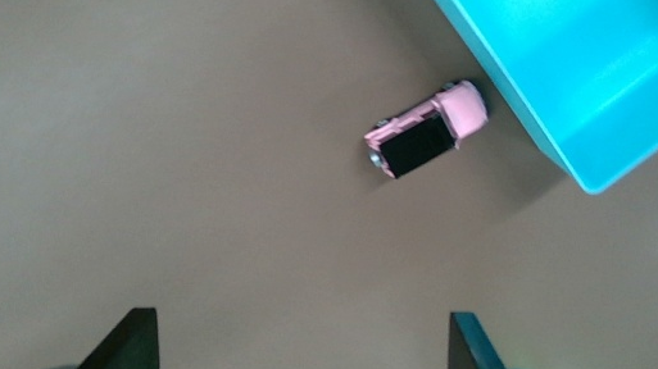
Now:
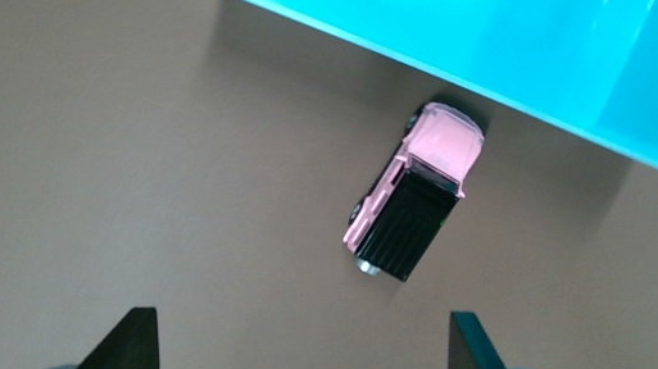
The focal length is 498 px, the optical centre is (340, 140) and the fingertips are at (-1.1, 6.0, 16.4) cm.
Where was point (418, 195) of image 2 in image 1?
[432, 132]
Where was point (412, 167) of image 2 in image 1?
[441, 112]
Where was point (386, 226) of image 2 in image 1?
[404, 140]
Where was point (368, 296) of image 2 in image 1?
[355, 182]
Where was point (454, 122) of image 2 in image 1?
[476, 100]
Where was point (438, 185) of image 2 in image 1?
[449, 132]
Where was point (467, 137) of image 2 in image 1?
[478, 114]
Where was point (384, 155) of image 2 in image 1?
[417, 97]
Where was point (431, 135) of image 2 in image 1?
[459, 100]
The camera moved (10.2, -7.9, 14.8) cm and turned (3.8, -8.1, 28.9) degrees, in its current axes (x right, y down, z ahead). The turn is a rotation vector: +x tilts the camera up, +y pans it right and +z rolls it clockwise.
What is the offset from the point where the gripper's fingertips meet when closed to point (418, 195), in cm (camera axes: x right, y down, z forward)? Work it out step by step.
Match in image 1: (432, 132)
Lens distortion: small
Corrected for the turn = (432, 132) rotated by (-3.8, 8.1, -28.9) degrees = (496, 101)
Parallax in y = 101 - 195 = -94 px
Pixels from centre = 101 - 140 = -39 px
Depth = (focal length * move down - pixels from centre * move ahead) / parallax = (498 * (-7.9) - (-39) * 14.8) / (-94) = (-3934.2 - (-577.2)) / (-94) = -3357 / (-94) = 35.7 cm
Right of the camera = (x - centre x) * depth / focal length = (418 - 340) * 35.7 / 498 = 5.6 cm
Down from the camera = (y - centre y) * depth / focal length = (195 - 140) * 35.7 / 498 = 3.9 cm
Offset = (right, down, depth) - fingertips = (5.6, 3.9, 35.7) - (-1.1, 6.0, 16.4) = (6.7, -2.1, 19.3) cm
Would the fingertips close on that exact spot? no
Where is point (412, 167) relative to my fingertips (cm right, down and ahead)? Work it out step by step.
Match in image 1: (441, 112)
Lens distortion: small
Corrected for the turn = (441, 112) rotated by (-3.8, 8.1, -28.9) degrees = (494, 79)
Parallax in y = 79 - 167 = -88 px
Pixels from centre = 79 - 140 = -61 px
Depth = (focal length * move down - pixels from centre * move ahead) / parallax = (498 * (-7.9) - (-61) * 14.8) / (-88) = (-3934.2 - (-902.8)) / (-88) = -3031.4 / (-88) = 34.4 cm
Right of the camera = (x - centre x) * depth / focal length = (412 - 340) * 34.4 / 498 = 5.0 cm
Down from the camera = (y - centre y) * depth / focal length = (167 - 140) * 34.4 / 498 = 1.9 cm
Offset = (right, down, depth) - fingertips = (5.0, 1.9, 34.4) - (-1.1, 6.0, 16.4) = (6.1, -4.1, 18.0) cm
Would the fingertips close on that exact spot? no
